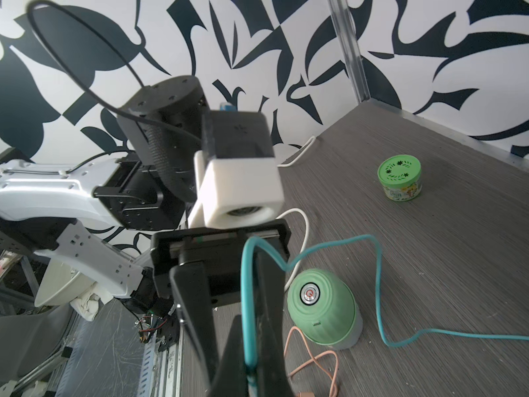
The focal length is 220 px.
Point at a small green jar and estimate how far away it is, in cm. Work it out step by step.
Location: (400, 177)
Edge pixels: (399, 155), (400, 201)
Size in pixels = √((400 - 399)² + (201 - 155)²) = 46 px
True size ≈ 8.1 cm
Depth = focal length · true size / size in pixels = 220 · 8.1 / 46 = 38.7 cm
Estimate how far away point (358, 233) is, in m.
0.431
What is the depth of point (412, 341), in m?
0.299
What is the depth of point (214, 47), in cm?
57.3
